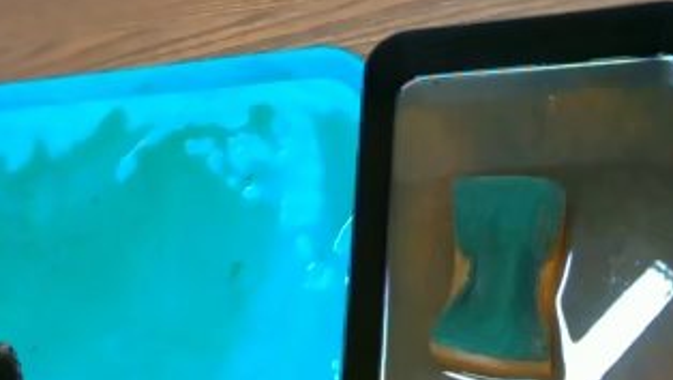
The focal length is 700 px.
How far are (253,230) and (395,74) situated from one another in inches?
4.92

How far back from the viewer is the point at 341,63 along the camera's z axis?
436 mm

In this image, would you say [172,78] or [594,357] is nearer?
[594,357]

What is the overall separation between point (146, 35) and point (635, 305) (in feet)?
1.261

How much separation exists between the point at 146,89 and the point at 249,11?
92 millimetres

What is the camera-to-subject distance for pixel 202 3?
1.702ft

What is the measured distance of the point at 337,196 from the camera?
0.408 metres

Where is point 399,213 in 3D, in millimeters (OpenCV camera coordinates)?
(36, 12, 391)

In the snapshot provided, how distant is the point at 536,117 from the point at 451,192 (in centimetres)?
6.5

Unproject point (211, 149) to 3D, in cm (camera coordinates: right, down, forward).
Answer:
(-8.1, -2.7, 45.2)

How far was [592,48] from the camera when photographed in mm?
381

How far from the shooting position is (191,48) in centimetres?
50.1

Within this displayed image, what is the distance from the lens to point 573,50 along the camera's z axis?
38.5 cm

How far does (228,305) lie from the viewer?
1.313 feet

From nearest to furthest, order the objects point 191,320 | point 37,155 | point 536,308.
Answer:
1. point 536,308
2. point 191,320
3. point 37,155

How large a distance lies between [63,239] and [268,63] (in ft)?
0.575

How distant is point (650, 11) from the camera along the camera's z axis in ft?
1.162

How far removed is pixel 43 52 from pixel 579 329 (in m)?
0.447

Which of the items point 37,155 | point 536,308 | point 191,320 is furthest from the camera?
point 37,155

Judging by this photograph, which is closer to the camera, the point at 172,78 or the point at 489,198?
the point at 489,198

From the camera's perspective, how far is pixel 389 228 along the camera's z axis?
1.275ft

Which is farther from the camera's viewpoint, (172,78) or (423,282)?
(172,78)

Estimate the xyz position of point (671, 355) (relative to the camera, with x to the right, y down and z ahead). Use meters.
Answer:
(0.153, 0.075, 0.320)
